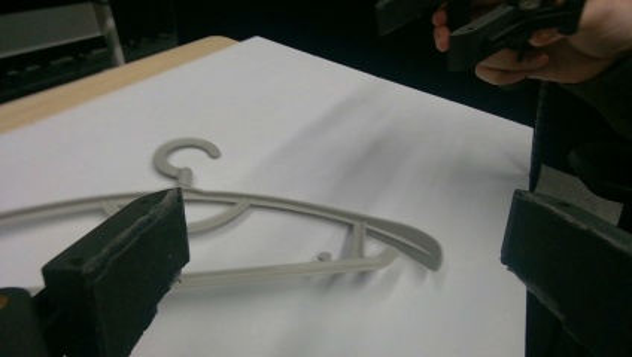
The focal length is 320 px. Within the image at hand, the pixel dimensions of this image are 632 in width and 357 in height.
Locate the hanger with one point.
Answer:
(285, 203)

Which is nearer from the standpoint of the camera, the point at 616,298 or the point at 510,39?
the point at 616,298

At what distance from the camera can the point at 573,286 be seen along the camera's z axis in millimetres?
70

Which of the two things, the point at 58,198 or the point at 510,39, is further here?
the point at 58,198

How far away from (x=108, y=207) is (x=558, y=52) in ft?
1.282

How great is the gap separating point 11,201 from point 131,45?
2161 mm

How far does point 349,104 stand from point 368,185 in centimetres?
16.4

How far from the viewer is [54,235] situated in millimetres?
256

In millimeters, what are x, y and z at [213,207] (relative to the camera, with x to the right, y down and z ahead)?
(-94, 26, 297)

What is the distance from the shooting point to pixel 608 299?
0.063 m

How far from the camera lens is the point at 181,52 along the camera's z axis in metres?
0.580

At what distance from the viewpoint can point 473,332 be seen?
0.241m

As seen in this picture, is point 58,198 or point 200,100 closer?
point 58,198

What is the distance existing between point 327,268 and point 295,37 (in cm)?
111.5

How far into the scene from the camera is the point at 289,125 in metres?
0.406

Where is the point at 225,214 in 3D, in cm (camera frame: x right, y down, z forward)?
(-8.0, 3.2, 28.7)

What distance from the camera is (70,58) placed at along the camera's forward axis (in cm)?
185.6

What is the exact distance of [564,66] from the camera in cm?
25.7
